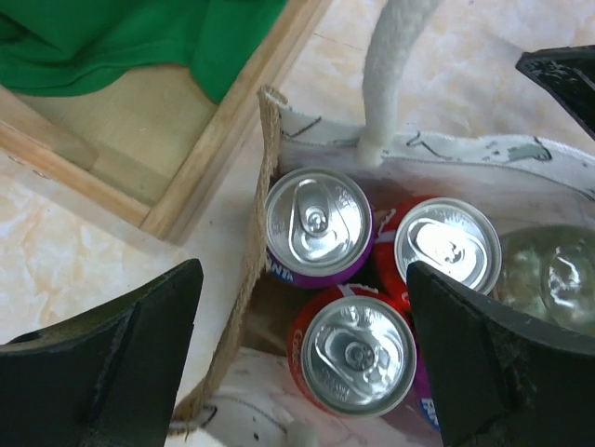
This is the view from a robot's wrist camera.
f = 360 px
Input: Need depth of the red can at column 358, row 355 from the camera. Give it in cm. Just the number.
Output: 16.7
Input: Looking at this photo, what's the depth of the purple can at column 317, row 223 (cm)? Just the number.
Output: 17.7
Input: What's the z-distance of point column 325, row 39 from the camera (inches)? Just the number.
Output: 12.8
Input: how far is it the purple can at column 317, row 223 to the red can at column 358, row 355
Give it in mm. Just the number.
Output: 64
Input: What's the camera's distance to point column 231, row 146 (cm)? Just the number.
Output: 27.1
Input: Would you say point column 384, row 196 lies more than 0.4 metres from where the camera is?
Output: nope
